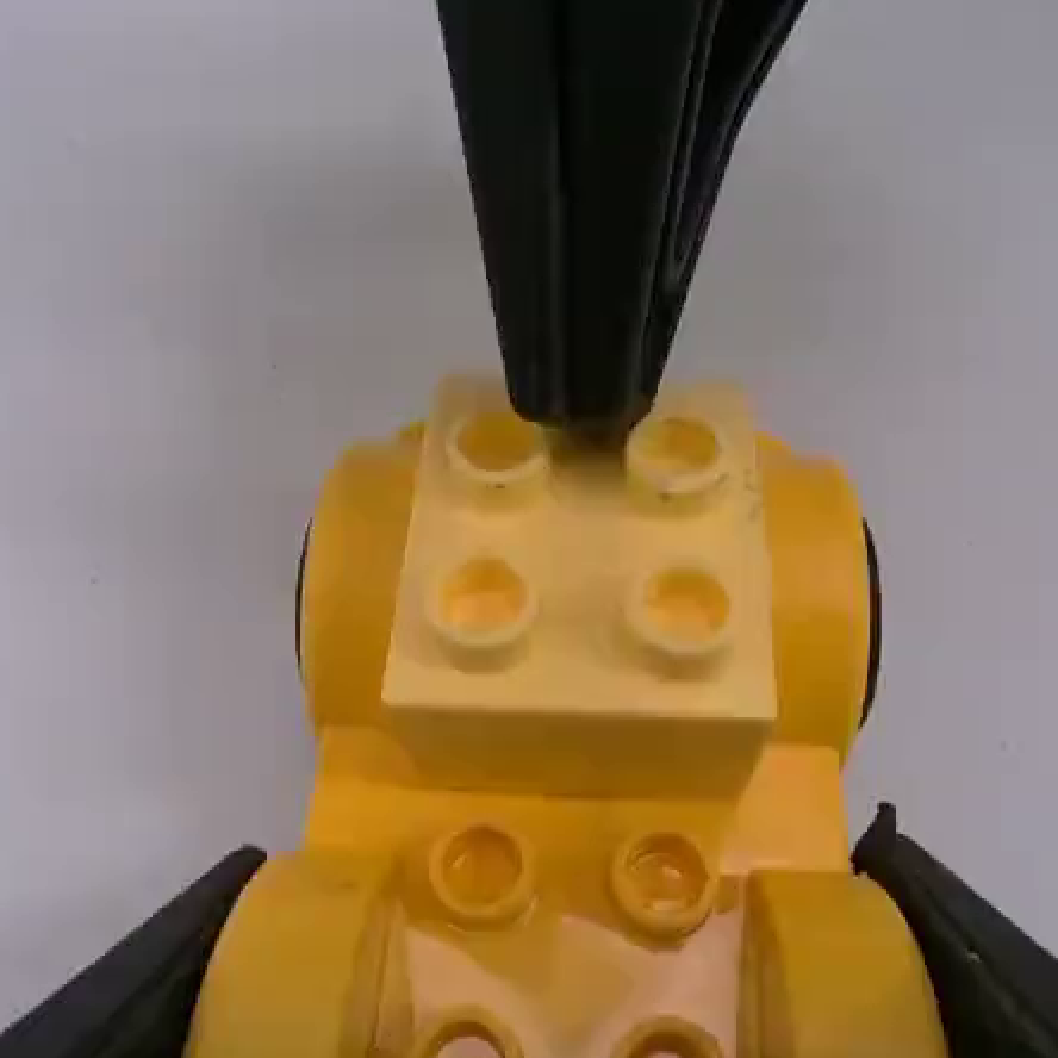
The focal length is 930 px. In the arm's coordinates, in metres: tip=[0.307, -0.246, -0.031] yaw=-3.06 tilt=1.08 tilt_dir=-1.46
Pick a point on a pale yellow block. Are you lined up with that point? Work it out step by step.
Pale yellow block: at (582, 666)
Where the gripper would land if it went straight down: (568, 892)
Offset right in the image ≈ 0.003 m
Offset up in the image ≈ 0.010 m
Image right, in the arm's axes = (cos(yaw), sin(yaw)) = (cos(-3.06), sin(-3.06)) = (-0.997, -0.082)
Image up, in the arm's axes = (-sin(yaw), cos(yaw)) = (0.082, -0.997)
Move = offset right · image right + offset up · image up = 0.003 · (-0.997, -0.082) + 0.010 · (0.082, -0.997) = (-0.002, -0.010) m
New position = tip + move = (0.307, -0.246) + (-0.002, -0.010) = (0.305, -0.256) m
Distance to move = √((-0.002)² + (-0.010)²) = 0.010 m
Lined up (within 0.02 m)? 0.010 < 0.02, so yes
